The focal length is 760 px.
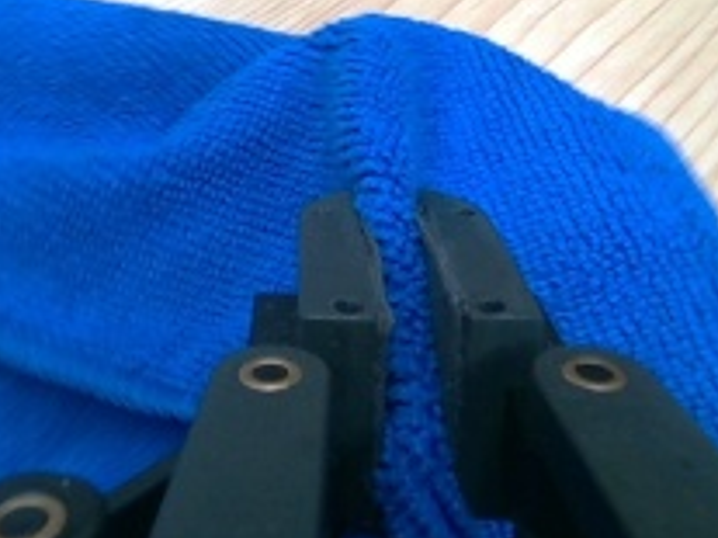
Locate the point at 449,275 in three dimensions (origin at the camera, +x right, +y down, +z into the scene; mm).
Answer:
(10, 1, 86)

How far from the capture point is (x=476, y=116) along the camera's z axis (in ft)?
0.469

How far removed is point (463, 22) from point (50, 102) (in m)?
0.098

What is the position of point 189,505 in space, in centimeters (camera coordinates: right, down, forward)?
(-1.2, 1.7, 5.5)

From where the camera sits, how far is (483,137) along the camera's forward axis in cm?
14.0

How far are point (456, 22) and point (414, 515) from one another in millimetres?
128

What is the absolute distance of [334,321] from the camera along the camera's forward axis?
0.253 ft

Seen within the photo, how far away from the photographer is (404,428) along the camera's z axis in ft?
0.301

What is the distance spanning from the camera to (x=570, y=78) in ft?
0.584

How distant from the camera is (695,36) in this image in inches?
7.46

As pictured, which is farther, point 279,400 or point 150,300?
point 150,300

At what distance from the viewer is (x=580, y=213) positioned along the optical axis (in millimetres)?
129

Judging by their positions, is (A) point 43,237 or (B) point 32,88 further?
(B) point 32,88

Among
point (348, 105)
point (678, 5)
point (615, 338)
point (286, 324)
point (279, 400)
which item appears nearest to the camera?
point (279, 400)

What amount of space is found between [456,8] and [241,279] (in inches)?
3.98

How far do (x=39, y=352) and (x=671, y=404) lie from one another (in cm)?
8.6

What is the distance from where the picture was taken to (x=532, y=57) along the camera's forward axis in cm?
17.9

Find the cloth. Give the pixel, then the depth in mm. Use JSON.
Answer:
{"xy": [390, 144], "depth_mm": 125}
